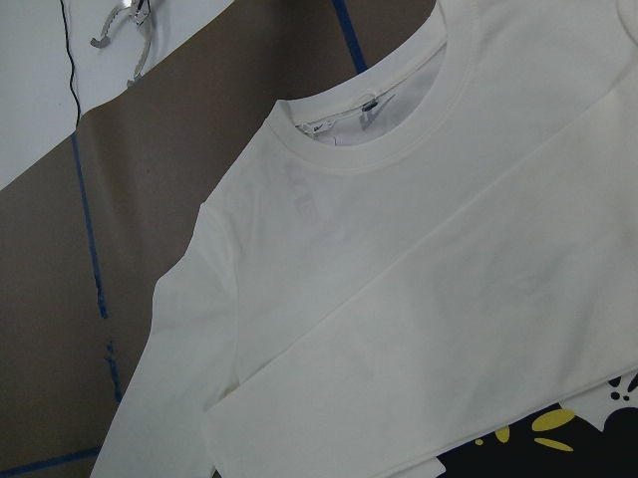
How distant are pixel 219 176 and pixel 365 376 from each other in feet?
0.813

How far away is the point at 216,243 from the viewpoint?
1.548 ft

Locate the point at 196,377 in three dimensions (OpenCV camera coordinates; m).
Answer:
(-0.126, 0.143, 0.470)

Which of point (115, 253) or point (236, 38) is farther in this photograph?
point (115, 253)

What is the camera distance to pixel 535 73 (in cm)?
33.3

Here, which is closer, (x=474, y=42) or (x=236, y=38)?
(x=474, y=42)

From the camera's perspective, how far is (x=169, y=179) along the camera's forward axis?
0.515 meters

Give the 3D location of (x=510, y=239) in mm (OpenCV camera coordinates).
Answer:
(137, 1, 331)

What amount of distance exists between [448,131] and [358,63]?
4.24 inches

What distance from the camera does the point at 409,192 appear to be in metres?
0.373

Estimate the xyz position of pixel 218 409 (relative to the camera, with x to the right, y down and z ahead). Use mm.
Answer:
(-99, 168, 450)

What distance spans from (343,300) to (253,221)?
123 mm

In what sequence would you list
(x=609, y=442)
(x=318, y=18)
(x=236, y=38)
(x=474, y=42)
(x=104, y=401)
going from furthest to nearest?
(x=104, y=401) > (x=236, y=38) > (x=318, y=18) > (x=474, y=42) > (x=609, y=442)

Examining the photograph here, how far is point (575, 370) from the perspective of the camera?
0.302m

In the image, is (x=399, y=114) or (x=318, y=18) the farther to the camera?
(x=318, y=18)

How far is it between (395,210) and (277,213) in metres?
0.117

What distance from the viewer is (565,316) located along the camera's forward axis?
0.308m

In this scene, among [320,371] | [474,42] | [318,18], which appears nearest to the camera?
[474,42]

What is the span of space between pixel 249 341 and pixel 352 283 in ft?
0.402

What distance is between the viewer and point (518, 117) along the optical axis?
336 millimetres

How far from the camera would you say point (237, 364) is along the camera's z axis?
446 mm

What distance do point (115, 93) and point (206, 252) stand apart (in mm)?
427

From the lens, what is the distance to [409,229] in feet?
1.215
